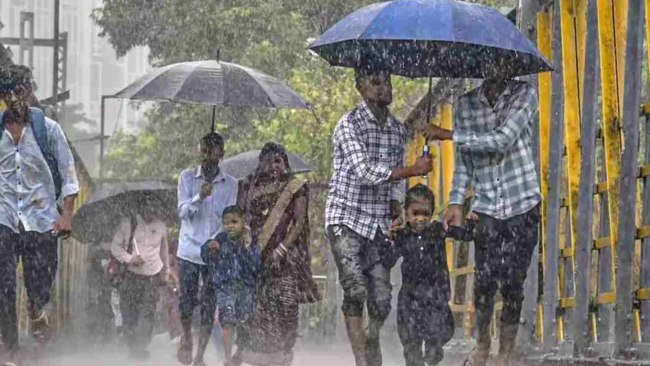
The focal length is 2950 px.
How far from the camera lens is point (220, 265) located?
19.1 m

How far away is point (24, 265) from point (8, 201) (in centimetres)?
44

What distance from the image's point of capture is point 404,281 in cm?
1614

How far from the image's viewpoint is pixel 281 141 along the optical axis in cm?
4531

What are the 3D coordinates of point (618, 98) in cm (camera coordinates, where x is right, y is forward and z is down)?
(164, 1652, -47)

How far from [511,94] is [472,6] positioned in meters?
0.51

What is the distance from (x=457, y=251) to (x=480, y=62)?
9750 mm

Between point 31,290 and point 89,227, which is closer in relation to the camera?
point 31,290

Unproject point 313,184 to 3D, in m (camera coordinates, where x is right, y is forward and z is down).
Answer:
(-0.14, 36.41, 0.02)

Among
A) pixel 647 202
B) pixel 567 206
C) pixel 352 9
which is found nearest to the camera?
pixel 647 202

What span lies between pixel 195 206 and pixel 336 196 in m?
4.58

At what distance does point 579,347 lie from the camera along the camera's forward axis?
667 inches

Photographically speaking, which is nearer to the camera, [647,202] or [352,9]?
[647,202]

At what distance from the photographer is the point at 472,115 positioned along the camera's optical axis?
15039 millimetres

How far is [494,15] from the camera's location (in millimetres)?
15032

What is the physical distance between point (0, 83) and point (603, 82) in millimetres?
3414

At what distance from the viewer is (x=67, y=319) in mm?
37013

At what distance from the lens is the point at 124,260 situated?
1012 inches

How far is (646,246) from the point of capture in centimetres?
1531

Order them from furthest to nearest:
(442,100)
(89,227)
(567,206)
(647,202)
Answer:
(89,227)
(442,100)
(567,206)
(647,202)

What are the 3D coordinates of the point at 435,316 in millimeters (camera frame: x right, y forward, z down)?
(599, 15958, 718)

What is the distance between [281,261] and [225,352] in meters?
1.21

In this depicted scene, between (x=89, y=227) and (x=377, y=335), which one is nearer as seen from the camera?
(x=377, y=335)
